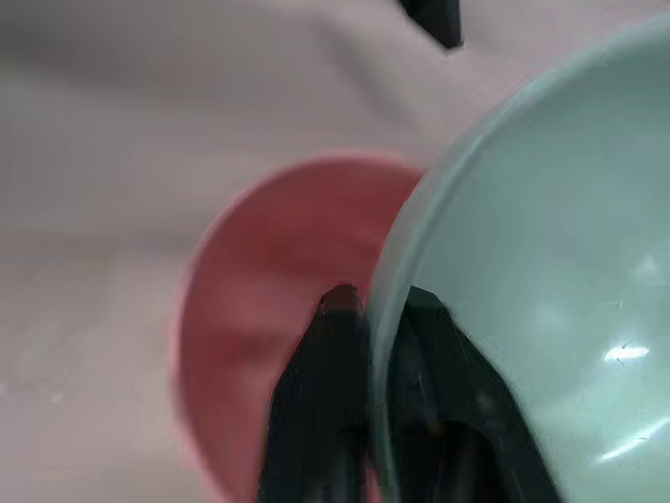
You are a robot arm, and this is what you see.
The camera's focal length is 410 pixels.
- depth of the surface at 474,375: 6 cm
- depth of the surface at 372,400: 7 cm
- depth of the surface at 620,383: 12 cm
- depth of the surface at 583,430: 13 cm
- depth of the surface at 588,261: 11 cm
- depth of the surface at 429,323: 7 cm
